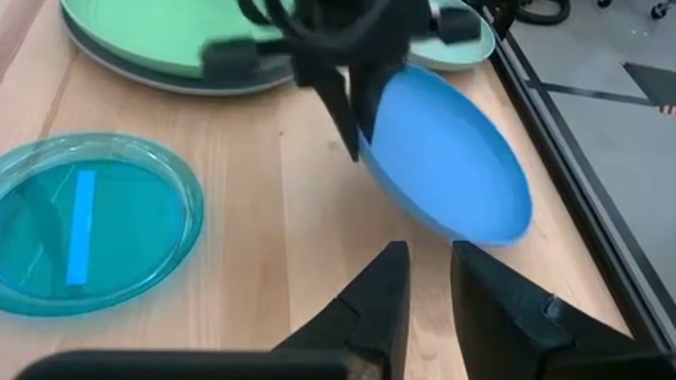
Could you estimate how far the grey plate near (105,56) is from the fingertips of the gripper? Roughly is fine. Answer in a sentence.
The fingertips are 412 mm from the grey plate near (105,56).
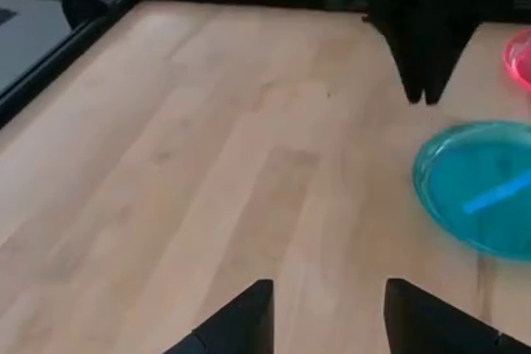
Could you estimate how far the cyan plate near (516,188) is from the fingertips of the gripper? Roughly is fine. Answer in a sentence.
The fingertips are 305 mm from the cyan plate.
